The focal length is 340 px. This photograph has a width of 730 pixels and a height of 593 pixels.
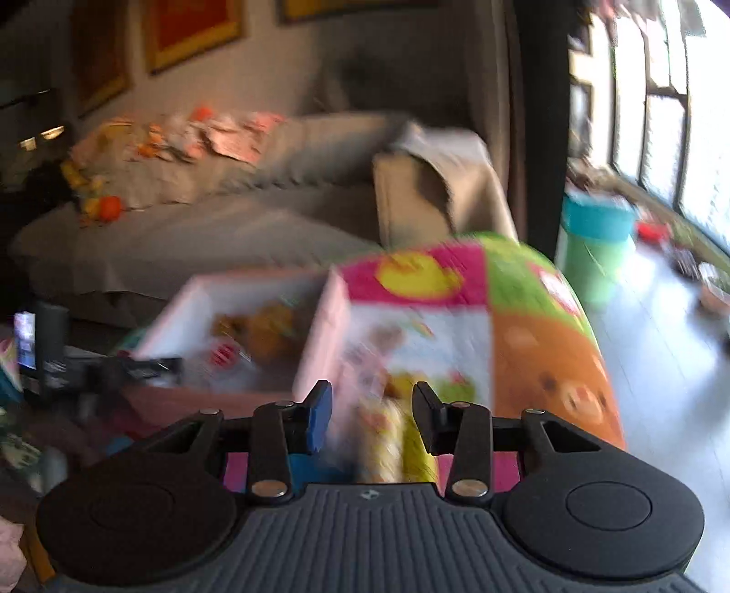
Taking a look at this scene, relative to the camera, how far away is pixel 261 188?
1324 millimetres

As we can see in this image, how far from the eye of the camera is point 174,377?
0.321 meters

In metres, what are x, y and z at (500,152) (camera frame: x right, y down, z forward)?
(0.395, -0.466, 0.899)

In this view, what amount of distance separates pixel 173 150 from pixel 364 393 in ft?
5.359

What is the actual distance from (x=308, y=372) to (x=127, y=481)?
21.9cm

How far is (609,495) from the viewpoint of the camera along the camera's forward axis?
45 millimetres

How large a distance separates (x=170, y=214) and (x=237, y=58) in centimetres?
86.2

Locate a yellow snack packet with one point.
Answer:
[388, 438]

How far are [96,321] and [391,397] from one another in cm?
169.1

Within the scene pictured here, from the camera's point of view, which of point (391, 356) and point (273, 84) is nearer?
point (391, 356)

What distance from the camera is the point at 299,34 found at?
1171mm

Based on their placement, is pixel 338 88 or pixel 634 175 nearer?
pixel 338 88

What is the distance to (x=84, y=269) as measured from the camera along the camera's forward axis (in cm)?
109.6

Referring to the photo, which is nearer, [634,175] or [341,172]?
[341,172]

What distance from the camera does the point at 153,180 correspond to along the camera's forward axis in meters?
1.475

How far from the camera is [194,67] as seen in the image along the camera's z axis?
131.1 cm

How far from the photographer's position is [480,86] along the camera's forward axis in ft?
2.806

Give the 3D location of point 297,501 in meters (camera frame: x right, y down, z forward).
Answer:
(-0.013, 0.035, 0.053)
